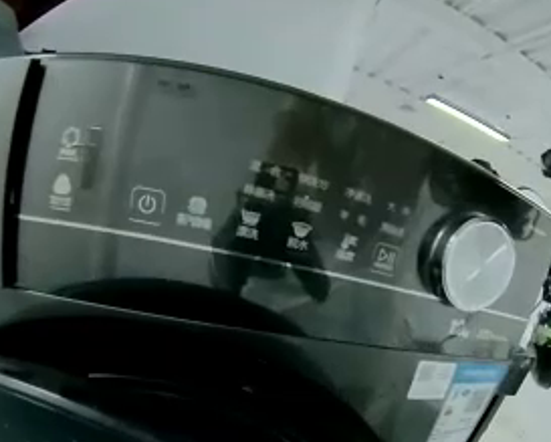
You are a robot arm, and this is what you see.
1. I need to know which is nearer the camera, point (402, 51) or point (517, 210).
point (517, 210)
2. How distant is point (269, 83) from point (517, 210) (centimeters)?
18.7 cm
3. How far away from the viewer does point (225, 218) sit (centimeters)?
16.8 cm
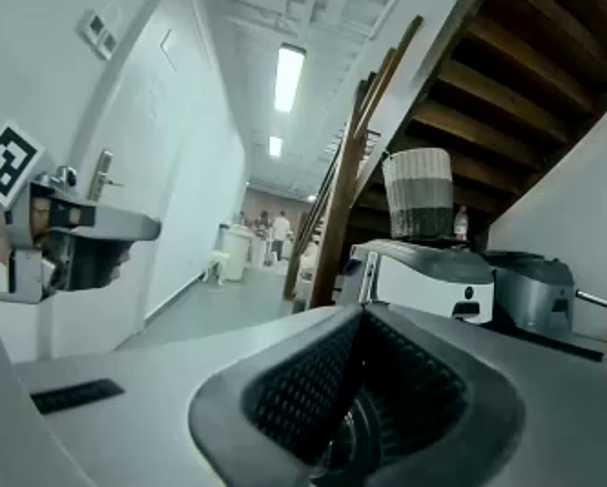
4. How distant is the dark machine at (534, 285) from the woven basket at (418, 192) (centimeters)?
82.7 cm
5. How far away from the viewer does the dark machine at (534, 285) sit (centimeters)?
114.8 cm
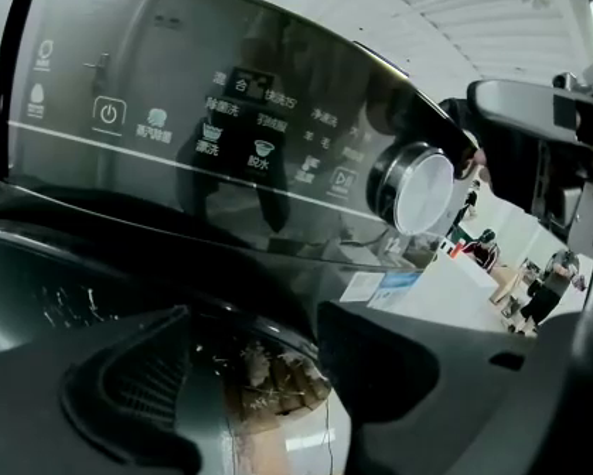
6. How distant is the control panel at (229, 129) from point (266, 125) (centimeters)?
1.9 cm
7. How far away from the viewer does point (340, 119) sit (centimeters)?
10.8 cm
